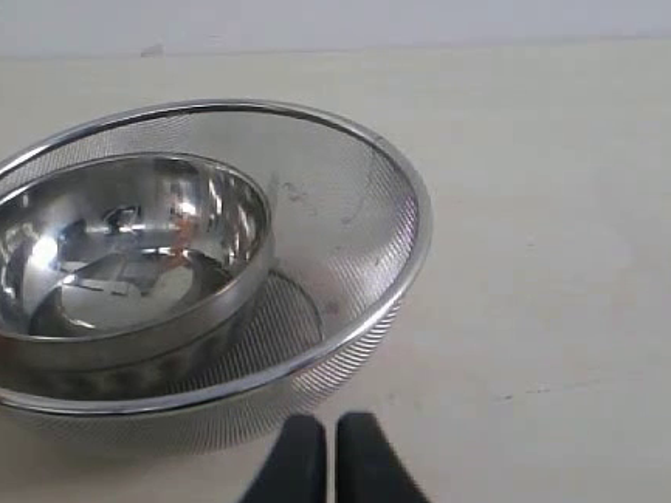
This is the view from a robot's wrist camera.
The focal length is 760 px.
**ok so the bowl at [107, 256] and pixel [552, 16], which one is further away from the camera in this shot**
pixel [552, 16]

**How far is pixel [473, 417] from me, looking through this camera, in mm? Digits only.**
295

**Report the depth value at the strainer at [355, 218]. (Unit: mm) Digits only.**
349

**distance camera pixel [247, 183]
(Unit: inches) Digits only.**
12.8

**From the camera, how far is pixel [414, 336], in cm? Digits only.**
33.2

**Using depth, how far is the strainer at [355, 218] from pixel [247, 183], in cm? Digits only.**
5.5

